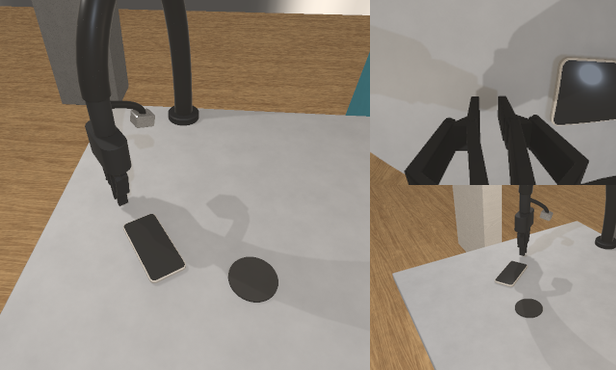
Query: How far off is the phone at column 599, row 90 from whoever took this picture in centimeters? Answer in JSON.
Result: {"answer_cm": 18.4}
Query: I need to know if the point at column 399, row 70 is closer than 7 cm to the camera. Answer in JSON.
Result: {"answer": false}
Query: How far does the point at column 422, row 53 lie from the point of view of this shot in centimeters? Answer in JSON.
Result: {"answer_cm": 16.1}
Query: What's the camera-distance offset of the point at column 487, row 123 beyond the point at column 430, row 1 in centimeters? Answer in JSON.
Result: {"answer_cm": 4.6}
Query: Let me know the depth of the point at column 383, row 179. I need it in centimeters. Answer in JSON.
Result: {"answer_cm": 131.6}
